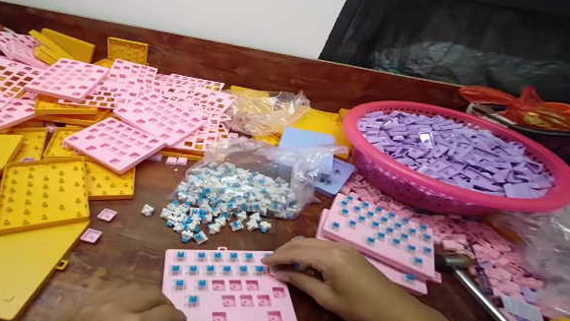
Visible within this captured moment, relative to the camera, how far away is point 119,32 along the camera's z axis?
25.44 inches

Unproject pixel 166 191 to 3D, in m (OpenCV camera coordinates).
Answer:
(-0.183, 0.066, 0.469)

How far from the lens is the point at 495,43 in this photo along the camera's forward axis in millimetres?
854

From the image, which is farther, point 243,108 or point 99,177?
point 243,108

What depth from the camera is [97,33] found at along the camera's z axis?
2.123ft

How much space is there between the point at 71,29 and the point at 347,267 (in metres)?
0.864

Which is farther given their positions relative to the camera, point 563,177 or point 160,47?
point 160,47

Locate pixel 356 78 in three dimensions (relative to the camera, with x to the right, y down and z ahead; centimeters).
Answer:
(16.7, -26.2, 77.0)

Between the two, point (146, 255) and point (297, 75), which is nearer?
point (146, 255)

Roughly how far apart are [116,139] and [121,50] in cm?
38.7

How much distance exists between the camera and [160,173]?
502 mm

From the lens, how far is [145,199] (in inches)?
17.35

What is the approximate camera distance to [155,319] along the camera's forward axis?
244 mm

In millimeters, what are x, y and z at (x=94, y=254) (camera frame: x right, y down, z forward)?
(-223, 148, 355)

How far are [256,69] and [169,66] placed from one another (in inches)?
8.85

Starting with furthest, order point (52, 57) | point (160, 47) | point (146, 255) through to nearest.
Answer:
point (160, 47)
point (52, 57)
point (146, 255)

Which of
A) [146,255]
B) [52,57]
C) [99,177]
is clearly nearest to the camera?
[146,255]

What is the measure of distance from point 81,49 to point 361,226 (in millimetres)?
810

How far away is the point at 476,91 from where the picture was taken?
0.718m

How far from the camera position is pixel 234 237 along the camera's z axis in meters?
0.439

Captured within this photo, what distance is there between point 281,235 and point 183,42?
598mm

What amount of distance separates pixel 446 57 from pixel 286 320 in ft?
2.872

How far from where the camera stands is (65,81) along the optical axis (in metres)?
0.497
